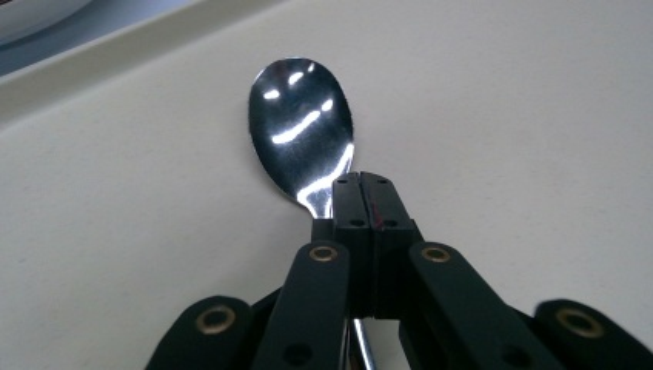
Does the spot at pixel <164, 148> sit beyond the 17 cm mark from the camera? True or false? false
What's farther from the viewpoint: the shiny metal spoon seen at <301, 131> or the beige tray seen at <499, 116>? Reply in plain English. Given the shiny metal spoon seen at <301, 131> and the beige tray seen at <499, 116>, the farther one from the lens is the beige tray.
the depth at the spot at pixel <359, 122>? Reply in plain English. The camera's distance to the spot at pixel <359, 122> comes out to 13.0 cm.
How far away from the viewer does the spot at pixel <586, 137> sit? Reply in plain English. The spot at pixel <586, 137> lies at roughly 13.4 cm from the camera.
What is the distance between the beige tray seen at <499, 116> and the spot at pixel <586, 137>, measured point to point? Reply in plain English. Taking depth into account, the beige tray seen at <499, 116> and the spot at pixel <586, 137> are 3.6 cm apart.
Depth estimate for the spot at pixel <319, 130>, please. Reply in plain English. The camera is separated from the spot at pixel <319, 130> by 9.7 cm.
